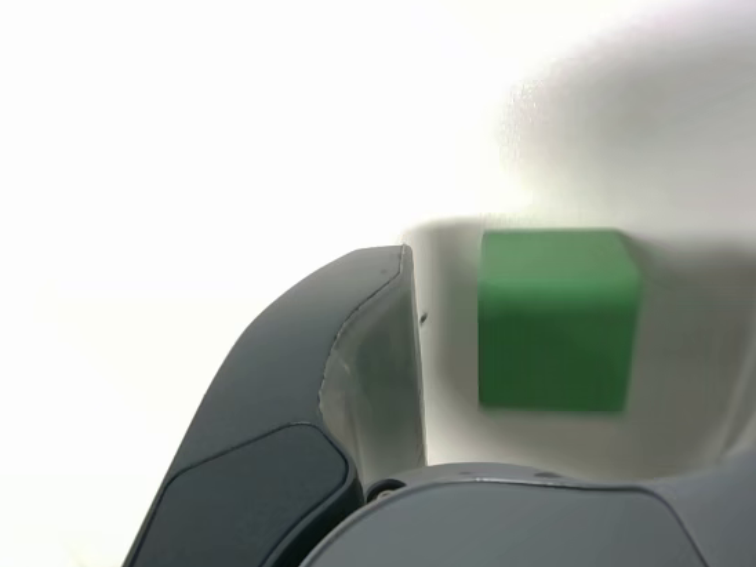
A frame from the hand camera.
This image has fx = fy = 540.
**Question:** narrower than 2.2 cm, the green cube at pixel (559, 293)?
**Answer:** Nope

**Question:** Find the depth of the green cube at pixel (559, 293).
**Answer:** 0.132 m

